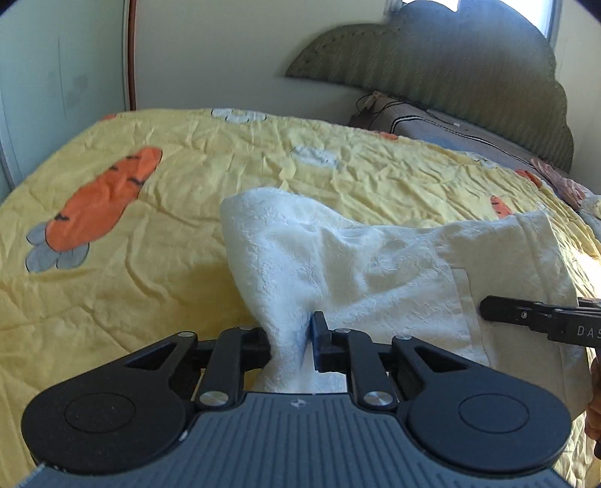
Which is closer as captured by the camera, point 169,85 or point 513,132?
point 169,85

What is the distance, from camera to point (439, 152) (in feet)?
1.782

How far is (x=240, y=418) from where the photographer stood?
54mm

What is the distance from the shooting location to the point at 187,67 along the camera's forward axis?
0.997 m

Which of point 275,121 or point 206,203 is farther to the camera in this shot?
point 275,121

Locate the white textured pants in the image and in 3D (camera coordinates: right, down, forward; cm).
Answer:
(338, 263), at (2.7, 0.7, 18.1)

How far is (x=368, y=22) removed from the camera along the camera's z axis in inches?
34.73

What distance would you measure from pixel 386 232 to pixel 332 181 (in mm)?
150

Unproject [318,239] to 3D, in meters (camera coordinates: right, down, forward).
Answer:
(0.014, -0.009, 0.181)

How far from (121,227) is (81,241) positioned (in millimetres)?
44

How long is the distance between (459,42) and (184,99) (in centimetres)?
133.9

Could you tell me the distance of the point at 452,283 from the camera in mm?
185

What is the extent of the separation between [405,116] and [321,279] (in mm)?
948

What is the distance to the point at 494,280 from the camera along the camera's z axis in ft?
0.588

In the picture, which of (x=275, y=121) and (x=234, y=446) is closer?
(x=234, y=446)

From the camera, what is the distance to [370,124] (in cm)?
102.1

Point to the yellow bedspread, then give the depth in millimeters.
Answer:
(132, 263), 202 millimeters

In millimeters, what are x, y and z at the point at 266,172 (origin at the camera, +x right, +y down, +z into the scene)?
(-37, -98, 334)

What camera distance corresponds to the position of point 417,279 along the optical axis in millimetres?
190

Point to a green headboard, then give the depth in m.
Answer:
[451,71], 0.980 m
